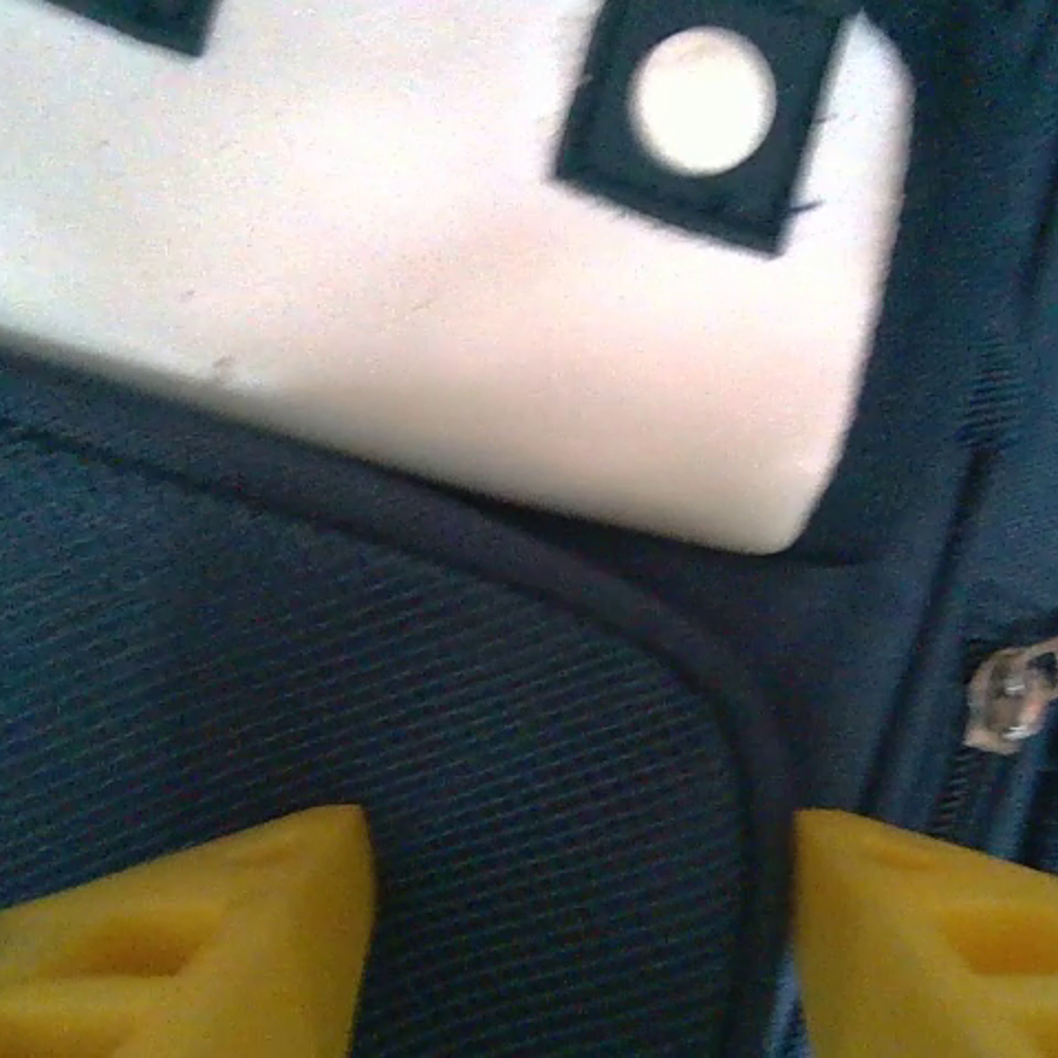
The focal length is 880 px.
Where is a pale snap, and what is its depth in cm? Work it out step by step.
Location: (702, 100)
Edge pixels: (635, 101), (772, 101)
Span in the image = 772 - 635 = 137 px
Real span ≈ 1.5 cm
Depth = focal length × real span / span in the image = 880 × 1.5 / 137 = 9.6 cm
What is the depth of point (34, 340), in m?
0.09
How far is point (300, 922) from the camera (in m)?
0.07
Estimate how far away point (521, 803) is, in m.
0.09
